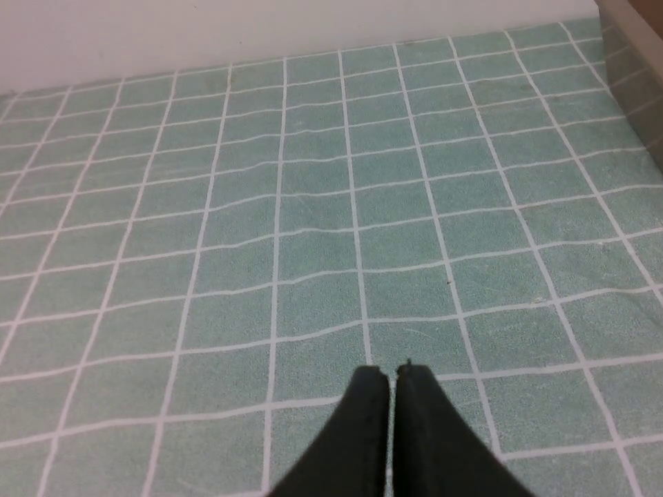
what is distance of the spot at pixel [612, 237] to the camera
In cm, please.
That's 32.8cm.
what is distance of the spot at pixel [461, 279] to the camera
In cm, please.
That's 32.4cm.
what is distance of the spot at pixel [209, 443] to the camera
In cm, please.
That's 27.5cm.
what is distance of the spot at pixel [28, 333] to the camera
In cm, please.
That's 34.7cm.
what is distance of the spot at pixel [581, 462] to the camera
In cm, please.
That's 23.9cm.
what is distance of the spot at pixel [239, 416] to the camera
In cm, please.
That's 28.3cm.
